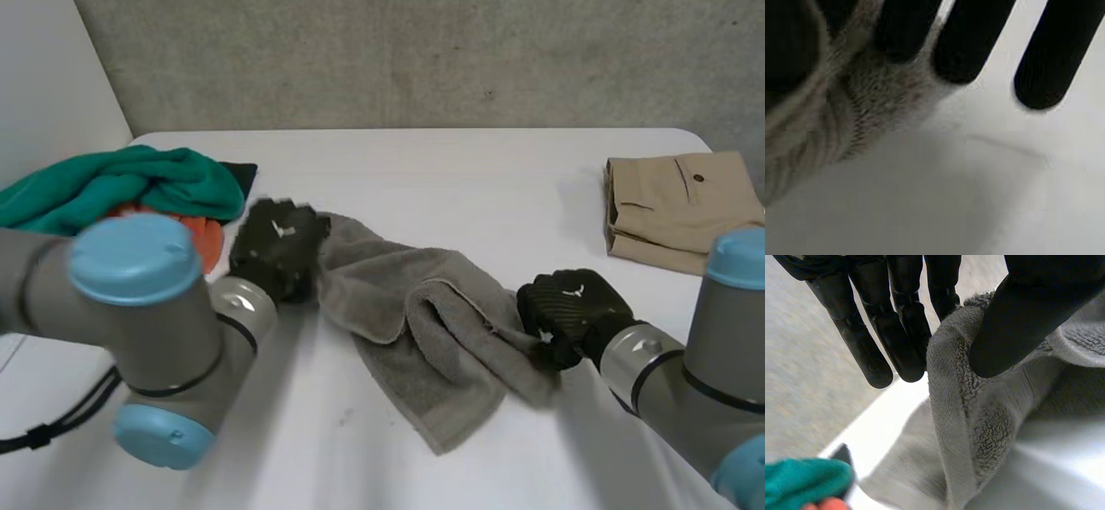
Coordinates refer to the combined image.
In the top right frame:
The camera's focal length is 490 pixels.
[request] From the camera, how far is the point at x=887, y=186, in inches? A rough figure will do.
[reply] 7 inches
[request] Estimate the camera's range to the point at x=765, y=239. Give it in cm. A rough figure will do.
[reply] 13 centimetres
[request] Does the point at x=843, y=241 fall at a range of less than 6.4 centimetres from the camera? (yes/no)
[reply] No
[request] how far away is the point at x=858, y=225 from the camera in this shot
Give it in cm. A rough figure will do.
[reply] 15 centimetres
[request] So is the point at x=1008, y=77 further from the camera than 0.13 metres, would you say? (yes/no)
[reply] Yes
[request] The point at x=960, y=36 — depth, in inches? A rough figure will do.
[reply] 6 inches
